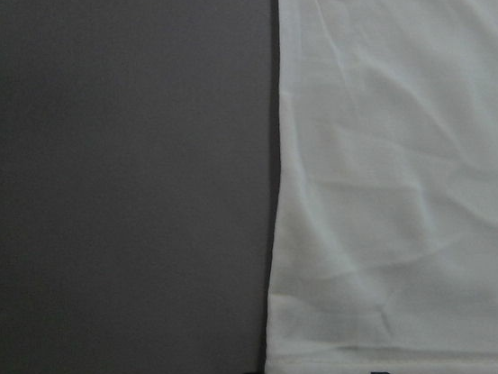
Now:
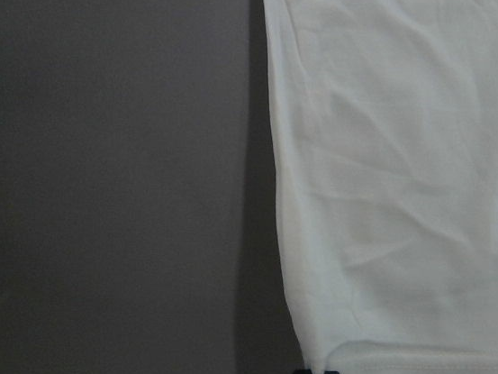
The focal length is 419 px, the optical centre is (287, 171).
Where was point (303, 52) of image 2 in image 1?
[331, 24]
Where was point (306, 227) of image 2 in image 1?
[345, 222]
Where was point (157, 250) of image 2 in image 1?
[176, 254]
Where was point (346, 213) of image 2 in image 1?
[388, 204]
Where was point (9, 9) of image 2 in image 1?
out of view
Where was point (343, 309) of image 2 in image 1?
[391, 315]
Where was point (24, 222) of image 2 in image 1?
[24, 226]
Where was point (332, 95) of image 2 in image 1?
[367, 70]
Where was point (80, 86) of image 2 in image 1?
[82, 69]
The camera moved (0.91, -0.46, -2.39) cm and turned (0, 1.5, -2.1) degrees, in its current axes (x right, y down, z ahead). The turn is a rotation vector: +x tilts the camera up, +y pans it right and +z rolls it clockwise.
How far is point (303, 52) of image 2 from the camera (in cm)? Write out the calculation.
In image 1: (331, 24)
Lens distortion: small
With the camera's turn undone = (331, 24) rotated by (0, -1.5, 2.1) degrees = (325, 26)
Disparity in y = 26 - 52 = -26 px
Pixels from centre = 26 - 171 = -145 px
Depth = (focal length * move down - pixels from centre * move ahead) / disparity = (419 * (-0.46) - (-145) * (-2.39)) / (-26) = (-192.74 - 346.55) / (-26) = -539.29 / (-26) = 20.7 cm
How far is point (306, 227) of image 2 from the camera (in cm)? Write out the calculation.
In image 1: (345, 222)
Lens distortion: small
With the camera's turn undone = (345, 222) rotated by (0, -1.5, 2.1) degrees = (332, 224)
Disparity in x = 332 - 306 = 26 px
Pixels from centre = 332 - 287 = 45 px
Depth = (focal length * move right - pixels from centre * move ahead) / disparity = (419 * 0.91 - 45 * (-2.39)) / 26 = (381.29 - (-107.55)) / 26 = 488.84 / 26 = 18.8 cm
